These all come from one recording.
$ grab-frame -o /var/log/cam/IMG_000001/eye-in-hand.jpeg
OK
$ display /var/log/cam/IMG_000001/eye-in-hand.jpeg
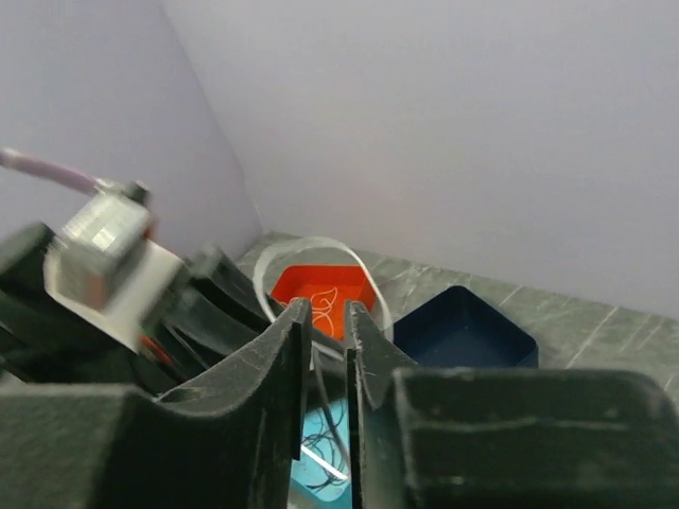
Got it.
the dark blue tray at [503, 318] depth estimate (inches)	27.6
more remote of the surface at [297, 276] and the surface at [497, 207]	surface at [297, 276]
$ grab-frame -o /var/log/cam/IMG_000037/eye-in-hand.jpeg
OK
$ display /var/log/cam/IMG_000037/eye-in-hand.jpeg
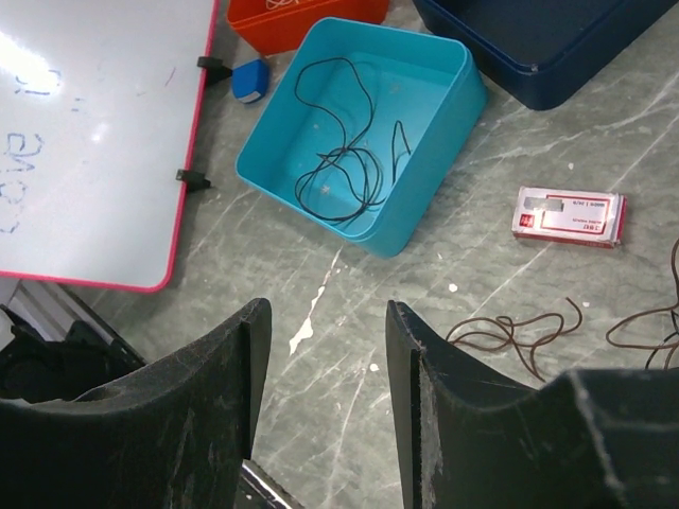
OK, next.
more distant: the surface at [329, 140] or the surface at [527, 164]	surface at [329, 140]
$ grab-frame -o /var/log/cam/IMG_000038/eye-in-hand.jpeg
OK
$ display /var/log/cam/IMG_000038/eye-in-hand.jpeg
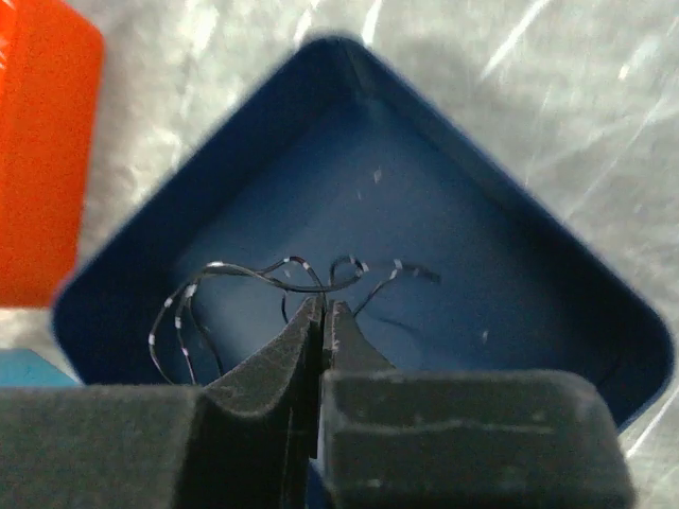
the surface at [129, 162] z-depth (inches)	10.7
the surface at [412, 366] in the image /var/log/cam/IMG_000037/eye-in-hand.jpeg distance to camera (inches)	3.5
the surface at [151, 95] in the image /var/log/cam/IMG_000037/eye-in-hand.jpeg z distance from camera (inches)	22.0
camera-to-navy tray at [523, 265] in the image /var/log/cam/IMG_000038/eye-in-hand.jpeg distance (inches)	8.1
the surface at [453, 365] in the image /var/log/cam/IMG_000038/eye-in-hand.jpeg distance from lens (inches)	8.3
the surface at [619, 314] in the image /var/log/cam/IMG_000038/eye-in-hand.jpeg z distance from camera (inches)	6.9
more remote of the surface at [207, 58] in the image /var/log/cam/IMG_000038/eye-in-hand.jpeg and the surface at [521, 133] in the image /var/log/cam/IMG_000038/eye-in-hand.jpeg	surface at [207, 58] in the image /var/log/cam/IMG_000038/eye-in-hand.jpeg
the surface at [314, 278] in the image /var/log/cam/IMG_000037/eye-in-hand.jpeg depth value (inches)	17.6
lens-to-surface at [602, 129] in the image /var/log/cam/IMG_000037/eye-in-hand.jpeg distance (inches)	13.7
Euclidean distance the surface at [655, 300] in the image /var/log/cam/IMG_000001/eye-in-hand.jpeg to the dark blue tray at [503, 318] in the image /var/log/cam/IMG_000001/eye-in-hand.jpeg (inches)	8.9
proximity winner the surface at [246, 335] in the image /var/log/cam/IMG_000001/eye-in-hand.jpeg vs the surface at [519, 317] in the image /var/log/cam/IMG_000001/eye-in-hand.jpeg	surface at [246, 335] in the image /var/log/cam/IMG_000001/eye-in-hand.jpeg
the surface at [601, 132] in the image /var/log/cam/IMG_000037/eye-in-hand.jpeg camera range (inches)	13.7
